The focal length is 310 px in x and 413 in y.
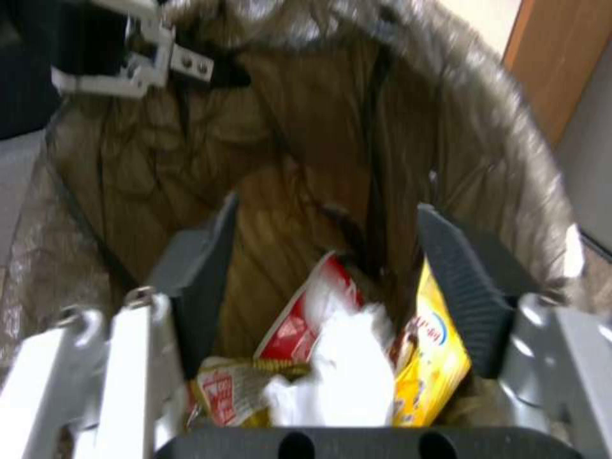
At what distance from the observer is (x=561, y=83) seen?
0.498 metres

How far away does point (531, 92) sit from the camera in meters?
0.453

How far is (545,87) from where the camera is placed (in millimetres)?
473

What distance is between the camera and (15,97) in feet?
1.635

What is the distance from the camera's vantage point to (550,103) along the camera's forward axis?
51.3 centimetres

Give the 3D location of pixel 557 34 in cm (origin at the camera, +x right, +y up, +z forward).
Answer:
(33.9, 20.1, 41.4)

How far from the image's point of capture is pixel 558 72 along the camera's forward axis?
472 millimetres

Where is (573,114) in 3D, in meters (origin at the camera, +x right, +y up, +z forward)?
(0.524, 0.175, 0.603)

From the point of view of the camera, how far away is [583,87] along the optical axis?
1.859ft

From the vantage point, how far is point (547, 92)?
0.483 m

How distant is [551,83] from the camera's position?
47.7cm

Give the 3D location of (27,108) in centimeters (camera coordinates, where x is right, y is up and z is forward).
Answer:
(-46.6, 15.6, 51.2)
